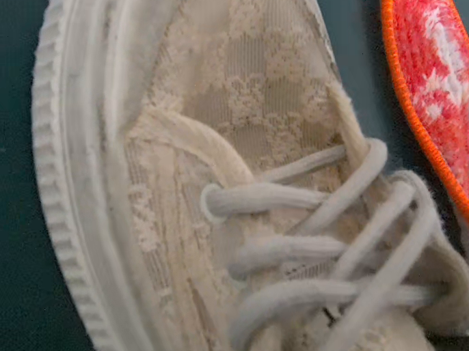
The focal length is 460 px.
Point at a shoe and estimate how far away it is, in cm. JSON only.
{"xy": [240, 243], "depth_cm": 11.5}
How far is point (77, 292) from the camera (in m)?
0.12
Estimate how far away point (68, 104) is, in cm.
12.0
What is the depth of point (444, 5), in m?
0.25
